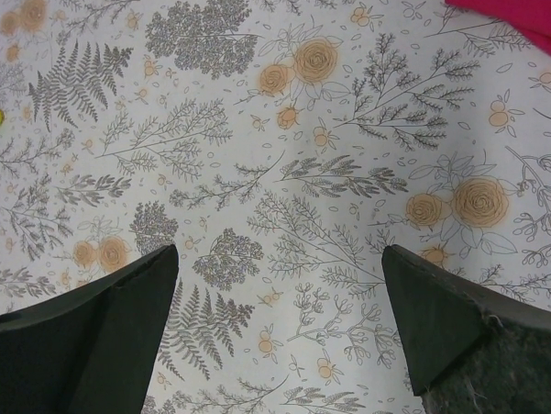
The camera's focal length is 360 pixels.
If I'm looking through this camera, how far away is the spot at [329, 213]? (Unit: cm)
31.2 centimeters

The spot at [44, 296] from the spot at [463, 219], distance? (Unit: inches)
17.9 inches

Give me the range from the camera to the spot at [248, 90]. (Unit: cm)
33.9 centimeters

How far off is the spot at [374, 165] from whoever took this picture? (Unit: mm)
299 millimeters

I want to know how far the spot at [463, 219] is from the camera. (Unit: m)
0.276 meters

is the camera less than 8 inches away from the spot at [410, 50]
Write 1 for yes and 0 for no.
0

